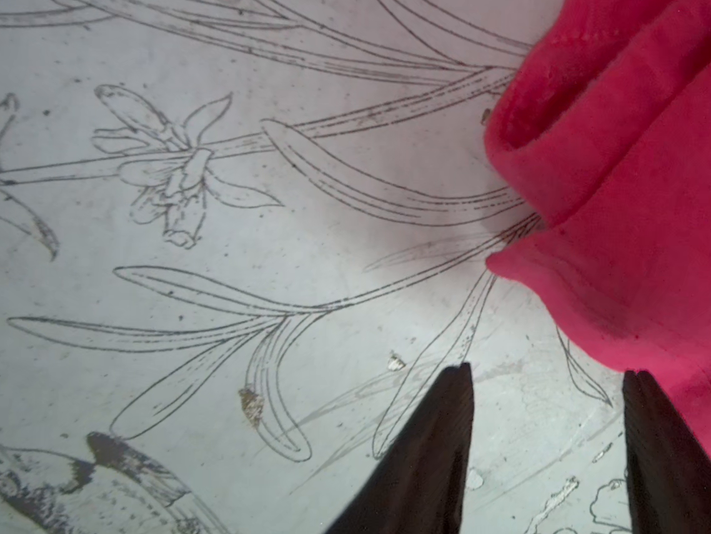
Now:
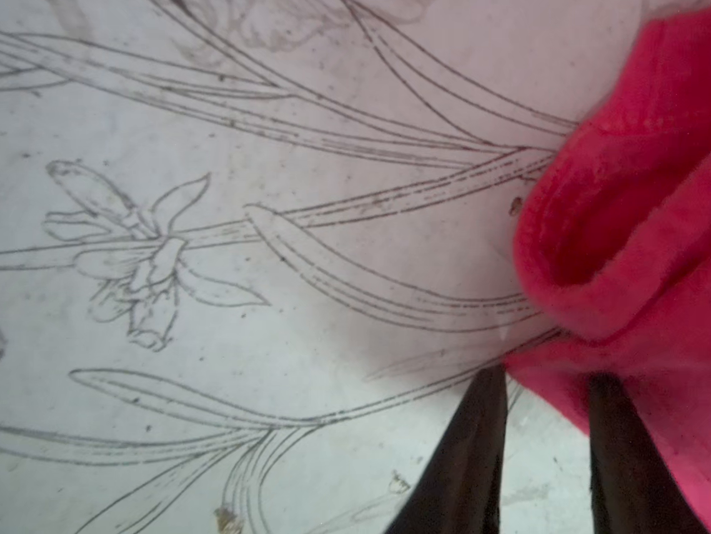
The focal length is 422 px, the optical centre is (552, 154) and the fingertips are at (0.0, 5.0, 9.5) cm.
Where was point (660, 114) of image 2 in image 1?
[595, 29]
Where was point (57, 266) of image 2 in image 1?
[103, 176]
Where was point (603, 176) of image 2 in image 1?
[553, 80]
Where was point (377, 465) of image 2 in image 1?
[376, 346]
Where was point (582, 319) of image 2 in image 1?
[541, 199]
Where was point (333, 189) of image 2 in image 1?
[335, 104]
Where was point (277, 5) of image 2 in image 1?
out of view
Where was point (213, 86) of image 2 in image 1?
[234, 19]
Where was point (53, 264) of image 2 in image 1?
[100, 174]
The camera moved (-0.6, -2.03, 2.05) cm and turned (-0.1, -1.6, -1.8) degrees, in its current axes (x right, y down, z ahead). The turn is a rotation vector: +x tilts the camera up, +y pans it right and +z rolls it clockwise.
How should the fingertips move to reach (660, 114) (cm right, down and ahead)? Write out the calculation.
In image 1: (595, 29)
Lens distortion: small, but non-square pixels can throw off triangulation
Depth by eye ≈ 8.2 cm
Right of the camera = (x - centre x) × depth / focal length = (660 - 552) × 8.2 / 422 = 2.1 cm
Down from the camera = (y - centre y) × depth / focal length = (114 - 154) × 8.2 / 422 = -0.8 cm
From the fingertips = (right, down, depth) - fingertips = (2.1, -0.8, 8.2) - (0.0, 5.0, 9.5) = (2.1, -5.8, -1.3) cm
Is that point where the fingertips would close? no
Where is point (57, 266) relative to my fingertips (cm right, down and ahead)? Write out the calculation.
In image 1: (103, 176)
Lens distortion: small
Corrected for the turn = (103, 176) rotated by (0.1, 1.6, 1.8) degrees = (127, 161)
Disparity in y = 161 - 266 = -105 px
Pixels from centre = 161 - 154 = 7 px
Depth = (focal length × move down - pixels from centre × move ahead) / disparity = (422 × (-2.03) - 7 × 2.05) / (-105) = (-856.66 - 14.35) / (-105) = -871.01 / (-105) = 8.3 cm
Right of the camera = (x - centre x) × depth / focal length = (57 - 552) × 8.3 / 422 = -9.7 cm
Down from the camera = (y - centre y) × depth / focal length = (266 - 154) × 8.3 / 422 = 2.2 cm
From the fingertips = (right, down, depth) - fingertips = (-9.7, 2.2, 8.3) - (0.0, 5.0, 9.5) = (-9.7, -2.8, -1.2) cm
Is that point where the fingertips would close? no
